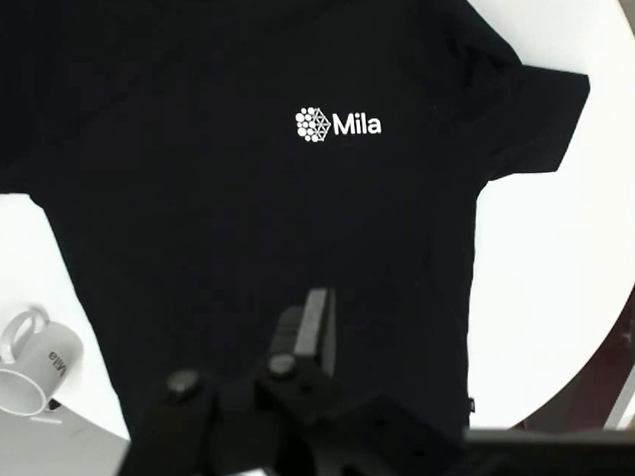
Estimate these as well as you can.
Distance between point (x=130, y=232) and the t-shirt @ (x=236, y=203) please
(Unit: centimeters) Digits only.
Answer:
14.4
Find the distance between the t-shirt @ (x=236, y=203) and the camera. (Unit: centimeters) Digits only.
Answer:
64.3
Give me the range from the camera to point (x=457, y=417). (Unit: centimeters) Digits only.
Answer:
75.6
